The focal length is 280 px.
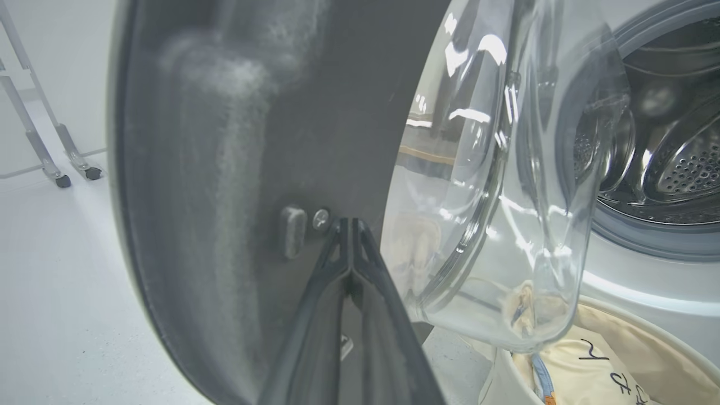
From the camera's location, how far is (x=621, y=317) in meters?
0.420

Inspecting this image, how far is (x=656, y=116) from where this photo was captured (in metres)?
0.344

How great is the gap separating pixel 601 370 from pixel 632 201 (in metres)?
0.244

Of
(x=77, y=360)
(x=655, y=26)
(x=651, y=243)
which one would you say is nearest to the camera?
(x=655, y=26)

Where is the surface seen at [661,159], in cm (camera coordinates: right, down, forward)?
(42.1, -5.5, 35.8)

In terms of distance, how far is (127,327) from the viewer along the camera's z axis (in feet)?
2.054

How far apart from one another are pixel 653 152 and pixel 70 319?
1.189m

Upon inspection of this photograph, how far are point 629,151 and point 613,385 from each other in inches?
12.62

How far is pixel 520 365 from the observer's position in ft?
1.330

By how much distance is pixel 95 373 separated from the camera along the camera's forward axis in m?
0.535

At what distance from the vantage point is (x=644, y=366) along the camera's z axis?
403mm

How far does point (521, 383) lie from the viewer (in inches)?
13.06

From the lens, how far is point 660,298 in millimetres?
394

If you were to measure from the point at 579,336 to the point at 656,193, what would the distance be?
0.769 ft

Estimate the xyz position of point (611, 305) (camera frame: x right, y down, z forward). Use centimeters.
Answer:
(41.0, 17.1, 42.8)

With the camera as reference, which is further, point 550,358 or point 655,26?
point 550,358

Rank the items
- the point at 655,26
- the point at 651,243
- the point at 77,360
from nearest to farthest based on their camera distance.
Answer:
the point at 655,26 < the point at 651,243 < the point at 77,360

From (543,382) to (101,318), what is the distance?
918mm

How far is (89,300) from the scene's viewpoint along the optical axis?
0.684m

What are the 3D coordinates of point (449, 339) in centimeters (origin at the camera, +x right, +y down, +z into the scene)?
(19.9, 30.4, 59.4)

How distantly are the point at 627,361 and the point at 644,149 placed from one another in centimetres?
33.7

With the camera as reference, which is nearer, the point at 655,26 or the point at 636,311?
the point at 655,26

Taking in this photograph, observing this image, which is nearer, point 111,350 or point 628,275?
point 628,275
